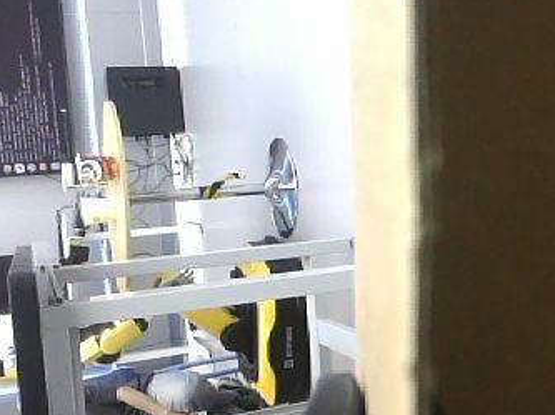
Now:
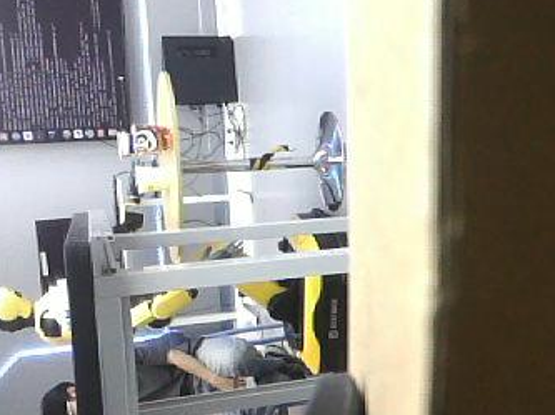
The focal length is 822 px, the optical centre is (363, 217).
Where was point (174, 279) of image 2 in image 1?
[123, 307]
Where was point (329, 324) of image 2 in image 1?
[284, 352]
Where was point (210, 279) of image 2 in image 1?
[161, 306]
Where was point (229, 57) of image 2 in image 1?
[175, 87]
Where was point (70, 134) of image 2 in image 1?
[11, 168]
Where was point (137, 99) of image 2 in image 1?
[81, 131]
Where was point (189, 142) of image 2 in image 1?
[135, 174]
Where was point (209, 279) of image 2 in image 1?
[160, 306]
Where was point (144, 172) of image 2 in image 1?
[89, 203]
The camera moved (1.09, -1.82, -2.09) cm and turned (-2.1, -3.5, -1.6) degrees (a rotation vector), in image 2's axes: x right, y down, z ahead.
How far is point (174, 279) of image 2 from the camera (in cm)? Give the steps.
In image 1: (123, 307)
Lens distortion: small
With the camera's turn undone = (123, 307) rotated by (2.1, 3.5, 1.6) degrees = (175, 270)
Parallax in y = 270 - 279 = -9 px, too small to triangulate
Estimated depth ≈ 168.3 cm
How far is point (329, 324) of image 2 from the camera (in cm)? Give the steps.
In image 1: (284, 352)
Lens distortion: small
With the camera's turn undone = (284, 352) rotated by (2.1, 3.5, 1.6) degrees = (331, 319)
Parallax in y = 319 - 324 = -5 px, too small to triangulate
Estimated depth ≈ 316.8 cm
